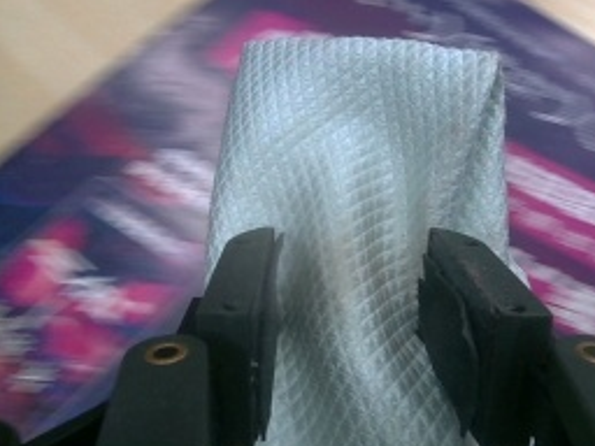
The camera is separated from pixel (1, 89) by 15.7 cm.
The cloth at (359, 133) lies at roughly 10.2 cm from the camera.
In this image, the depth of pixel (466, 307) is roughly 7.6 cm.
